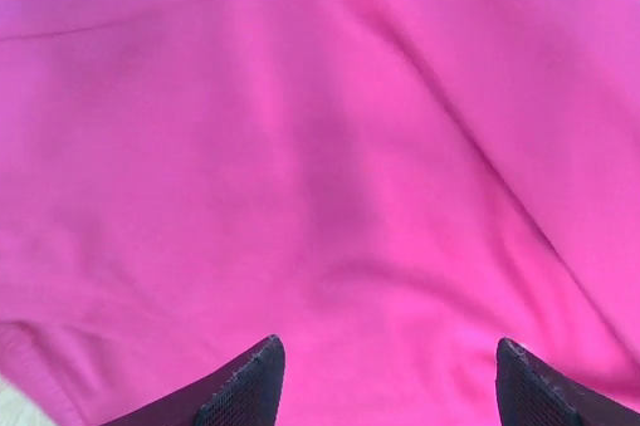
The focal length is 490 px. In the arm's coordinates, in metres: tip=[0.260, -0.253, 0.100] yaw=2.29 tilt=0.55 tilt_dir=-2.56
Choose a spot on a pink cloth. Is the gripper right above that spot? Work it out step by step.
Pink cloth: at (390, 175)
Going straight down, the gripper lands at: (374, 270)
Gap right in the image ≈ 0.008 m
Gap up in the image ≈ 0.045 m
Image right, in the arm's axes = (cos(yaw), sin(yaw)) = (cos(2.29), sin(2.29)) = (-0.659, 0.752)
Image up, in the arm's axes = (-sin(yaw), cos(yaw)) = (-0.752, -0.659)
Move = gap right × image right + gap up × image up = 0.008 × (-0.659, 0.752) + 0.045 × (-0.752, -0.659) = (-0.039, -0.024) m
Target = tip + move = (0.260, -0.253) + (-0.039, -0.024) = (0.221, -0.277) m
Distance to move = √((-0.039)² + (-0.024)²) = 0.046 m
Lined up (within 0.02 m)? 0.046 ≥ 0.02, so no
